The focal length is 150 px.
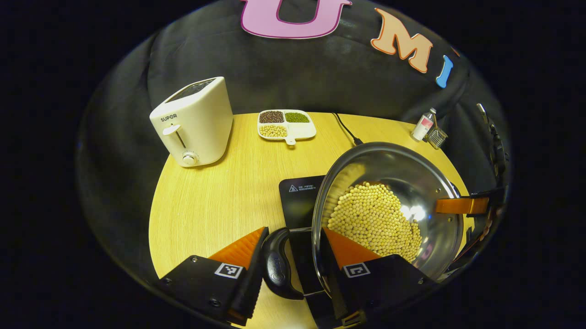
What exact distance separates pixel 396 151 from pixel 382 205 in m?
0.095

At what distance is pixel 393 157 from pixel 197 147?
1.057ft

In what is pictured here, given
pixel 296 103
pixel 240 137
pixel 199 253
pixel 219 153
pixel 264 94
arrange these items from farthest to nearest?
pixel 296 103 → pixel 264 94 → pixel 240 137 → pixel 219 153 → pixel 199 253

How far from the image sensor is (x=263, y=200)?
240mm

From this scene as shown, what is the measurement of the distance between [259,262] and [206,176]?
0.232 metres

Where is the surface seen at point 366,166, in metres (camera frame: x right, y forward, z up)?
(0.103, 0.189, 0.002)

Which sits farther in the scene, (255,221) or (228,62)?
(228,62)

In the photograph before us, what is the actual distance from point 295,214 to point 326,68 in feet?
1.455

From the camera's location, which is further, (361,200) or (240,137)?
(240,137)

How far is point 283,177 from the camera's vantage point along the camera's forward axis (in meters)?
0.279

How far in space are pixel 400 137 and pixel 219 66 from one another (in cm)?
68.5

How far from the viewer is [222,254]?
8.2 centimetres

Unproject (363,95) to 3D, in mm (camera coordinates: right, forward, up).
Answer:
(256, 426, 296)

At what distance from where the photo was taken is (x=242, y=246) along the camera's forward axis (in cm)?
10.0

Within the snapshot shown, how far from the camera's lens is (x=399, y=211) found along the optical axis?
18.5cm

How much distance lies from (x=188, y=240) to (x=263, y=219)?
13.8cm

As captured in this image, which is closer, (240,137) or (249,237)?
(249,237)

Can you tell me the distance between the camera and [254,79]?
1.117 feet

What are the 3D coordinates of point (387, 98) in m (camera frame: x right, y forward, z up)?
(0.379, 0.437, 0.311)

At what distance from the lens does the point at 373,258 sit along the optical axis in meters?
0.072

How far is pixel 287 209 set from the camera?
0.187 metres

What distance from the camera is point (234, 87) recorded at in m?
0.348

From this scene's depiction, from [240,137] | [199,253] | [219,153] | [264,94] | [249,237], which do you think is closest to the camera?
[249,237]
